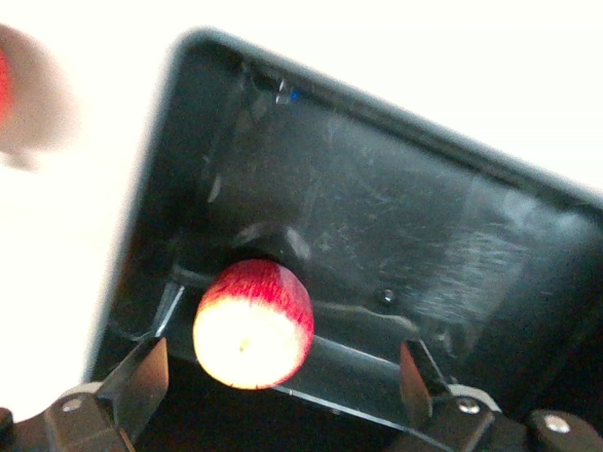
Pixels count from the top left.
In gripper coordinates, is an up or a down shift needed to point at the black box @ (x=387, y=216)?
up
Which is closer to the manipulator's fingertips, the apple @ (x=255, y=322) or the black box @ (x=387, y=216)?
the apple
